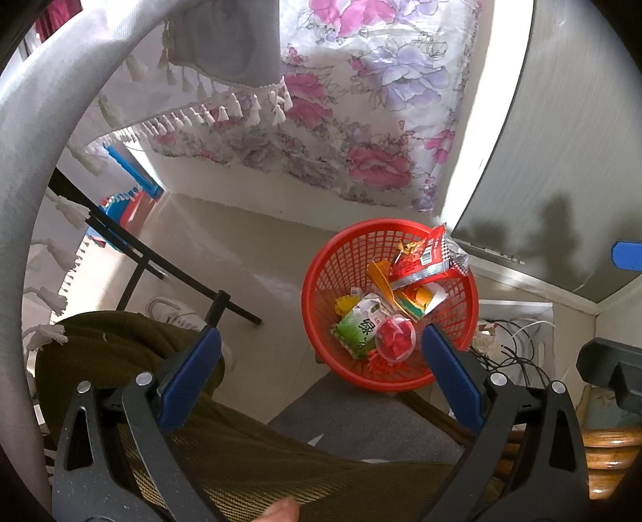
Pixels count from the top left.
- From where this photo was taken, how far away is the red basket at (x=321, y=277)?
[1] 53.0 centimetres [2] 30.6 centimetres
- [2]
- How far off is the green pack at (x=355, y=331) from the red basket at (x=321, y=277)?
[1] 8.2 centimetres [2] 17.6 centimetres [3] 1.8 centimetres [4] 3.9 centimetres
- [1]
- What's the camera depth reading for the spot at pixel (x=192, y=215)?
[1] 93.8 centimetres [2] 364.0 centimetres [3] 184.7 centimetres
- [1]
